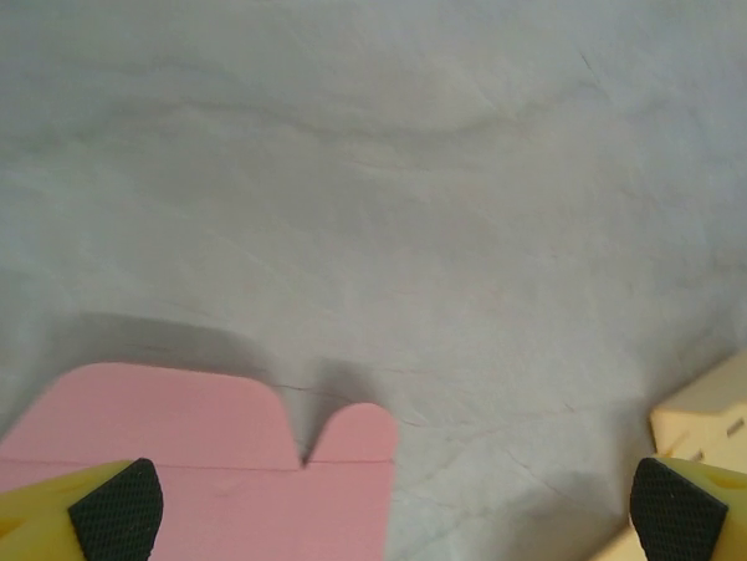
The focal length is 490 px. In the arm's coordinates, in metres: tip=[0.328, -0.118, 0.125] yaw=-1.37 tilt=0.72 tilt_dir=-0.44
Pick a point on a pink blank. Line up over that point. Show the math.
Pink blank: at (211, 460)
Where the gripper would land: (276, 423)
Offset right in the picture ~ -0.020 m
Offset up in the picture ~ -0.013 m
Picture right, in the arm's axes = (cos(yaw), sin(yaw)) = (cos(-1.37), sin(-1.37)) = (0.199, -0.980)
Picture up, in the arm's axes = (-sin(yaw), cos(yaw)) = (0.980, 0.199)
Move = offset right * picture right + offset up * picture up = -0.020 * (0.199, -0.980) + (-0.013) * (0.980, 0.199) = (-0.017, 0.017) m
Target = tip + move = (0.328, -0.118) + (-0.017, 0.017) = (0.311, -0.101) m
Length of the move = sqrt((-0.017)**2 + 0.017**2) = 0.024 m
Lined up already (within 0.02 m)? 0.024 >= 0.02, so no
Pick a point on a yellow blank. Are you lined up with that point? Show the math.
Yellow blank: at (733, 398)
Where the gripper would land: (276, 423)
Offset right in the picture ~ 0.242 m
Offset up in the picture ~ -0.003 m
Picture right, in the arm's axes = (cos(yaw), sin(yaw)) = (cos(-1.37), sin(-1.37)) = (0.199, -0.980)
Picture up, in the arm's axes = (-sin(yaw), cos(yaw)) = (0.980, 0.199)
Move = offset right * picture right + offset up * picture up = 0.242 * (0.199, -0.980) + (-0.003) * (0.980, 0.199) = (0.045, -0.238) m
Target = tip + move = (0.328, -0.118) + (0.045, -0.238) = (0.373, -0.356) m
Length of the move = sqrt(0.045**2 + (-0.238)**2) = 0.242 m
Lined up (within 0.02 m)? 0.242 >= 0.02, so no
